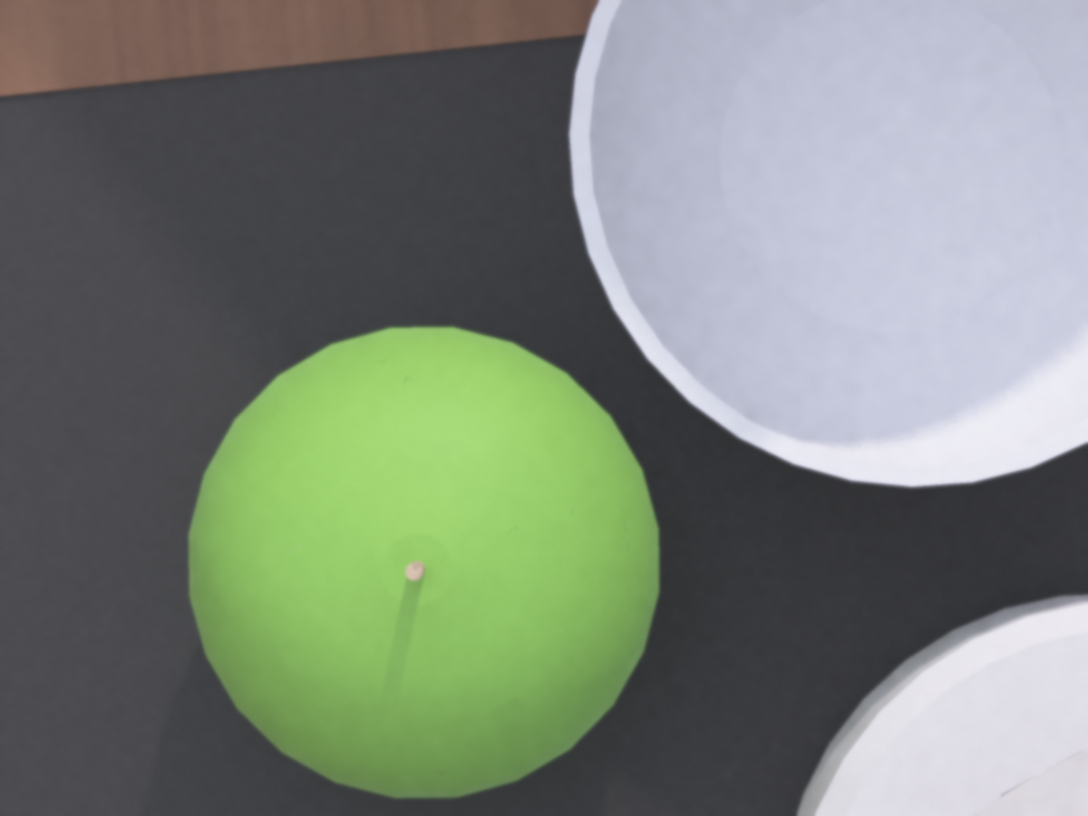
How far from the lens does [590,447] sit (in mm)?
527

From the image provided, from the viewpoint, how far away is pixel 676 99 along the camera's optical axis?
56.7 centimetres

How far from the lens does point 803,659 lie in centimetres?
57.9

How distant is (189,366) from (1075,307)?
148 mm

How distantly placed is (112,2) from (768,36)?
0.110 meters

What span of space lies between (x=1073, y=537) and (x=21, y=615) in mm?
177

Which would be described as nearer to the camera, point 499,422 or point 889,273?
point 499,422

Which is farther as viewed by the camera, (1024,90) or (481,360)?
(1024,90)

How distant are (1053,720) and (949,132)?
3.97 inches

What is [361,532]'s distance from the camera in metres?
0.512

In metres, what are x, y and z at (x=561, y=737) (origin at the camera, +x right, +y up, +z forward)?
(0.003, -0.051, 0.531)

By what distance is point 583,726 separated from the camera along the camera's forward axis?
0.535 m

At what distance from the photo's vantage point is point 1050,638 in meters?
0.545

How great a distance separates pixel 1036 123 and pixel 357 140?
0.373 feet

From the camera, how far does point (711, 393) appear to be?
0.535 metres

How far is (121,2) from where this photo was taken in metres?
0.580

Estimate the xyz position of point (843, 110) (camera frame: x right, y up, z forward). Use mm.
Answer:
(50, 50, 575)

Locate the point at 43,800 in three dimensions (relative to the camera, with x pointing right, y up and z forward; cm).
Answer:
(-8.4, -6.6, 57.9)

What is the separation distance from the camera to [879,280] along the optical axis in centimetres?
57.5

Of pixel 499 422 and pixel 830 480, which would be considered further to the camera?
pixel 830 480

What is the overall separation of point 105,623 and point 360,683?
0.079 metres
